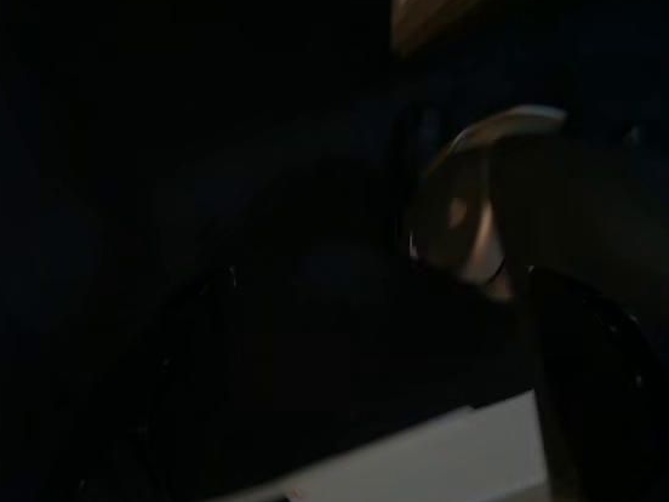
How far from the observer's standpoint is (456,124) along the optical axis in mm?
546

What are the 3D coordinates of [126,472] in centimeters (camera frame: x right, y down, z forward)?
(-2.8, 3.0, 6.9)

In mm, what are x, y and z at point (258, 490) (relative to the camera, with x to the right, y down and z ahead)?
(-112, 353, 743)

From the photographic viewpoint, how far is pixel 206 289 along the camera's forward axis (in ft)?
0.31

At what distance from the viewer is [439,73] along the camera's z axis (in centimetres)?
53.7

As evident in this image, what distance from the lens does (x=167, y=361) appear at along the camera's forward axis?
79mm

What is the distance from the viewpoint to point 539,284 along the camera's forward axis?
98 mm

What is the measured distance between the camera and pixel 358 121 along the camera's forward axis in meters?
0.56

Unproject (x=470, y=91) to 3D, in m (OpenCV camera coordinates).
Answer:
(0.152, -0.179, 0.540)

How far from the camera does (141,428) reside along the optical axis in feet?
0.23

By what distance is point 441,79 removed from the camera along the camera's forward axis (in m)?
0.54

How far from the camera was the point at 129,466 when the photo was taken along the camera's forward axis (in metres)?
0.07
